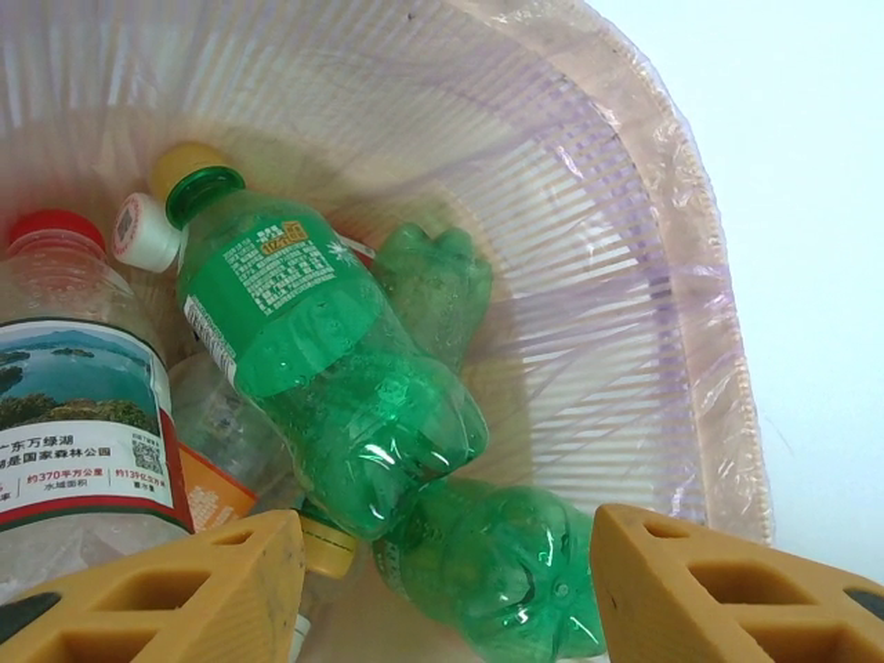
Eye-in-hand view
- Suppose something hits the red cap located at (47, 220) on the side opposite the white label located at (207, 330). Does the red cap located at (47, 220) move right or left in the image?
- Right.
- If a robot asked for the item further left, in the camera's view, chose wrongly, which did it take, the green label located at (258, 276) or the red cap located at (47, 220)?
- The green label.
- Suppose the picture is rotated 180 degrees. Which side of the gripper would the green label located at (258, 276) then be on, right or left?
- Right.
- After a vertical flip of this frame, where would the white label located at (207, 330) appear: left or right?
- Left.
